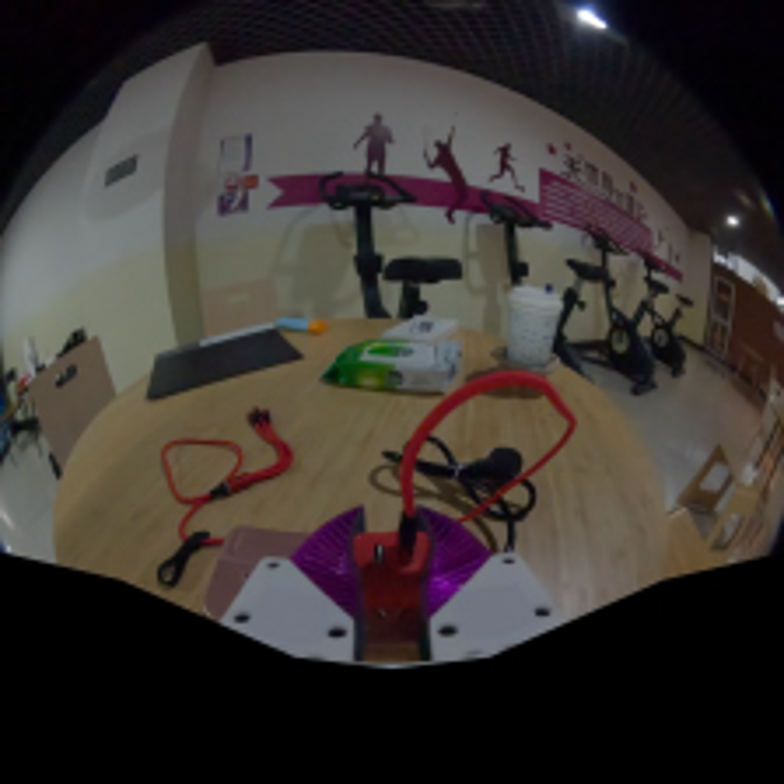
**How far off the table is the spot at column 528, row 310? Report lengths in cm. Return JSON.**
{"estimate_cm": 12}

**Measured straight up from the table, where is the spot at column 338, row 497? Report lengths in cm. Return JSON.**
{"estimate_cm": 0}

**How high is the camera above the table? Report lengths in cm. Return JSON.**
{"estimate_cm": 21}

